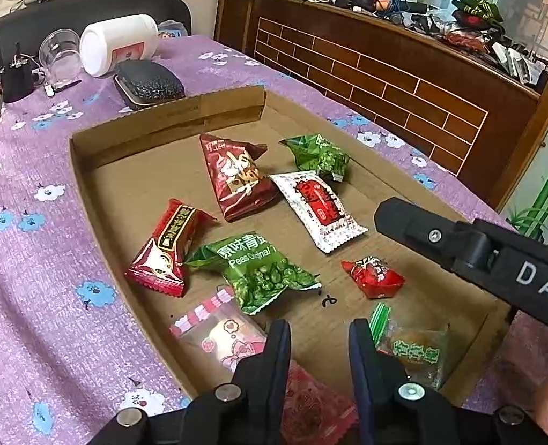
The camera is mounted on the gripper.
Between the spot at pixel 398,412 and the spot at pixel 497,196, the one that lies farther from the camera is the spot at pixel 497,196.
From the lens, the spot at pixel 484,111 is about 68.3 centimeters away.
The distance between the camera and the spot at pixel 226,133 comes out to 32.0 centimeters.
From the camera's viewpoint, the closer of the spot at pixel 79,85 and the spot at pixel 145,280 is the spot at pixel 145,280.
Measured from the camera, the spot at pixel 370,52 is 84.9 centimeters away.
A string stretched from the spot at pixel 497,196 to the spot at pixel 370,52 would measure 55.5 centimeters.
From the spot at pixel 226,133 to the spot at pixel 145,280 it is 19.1 centimeters.
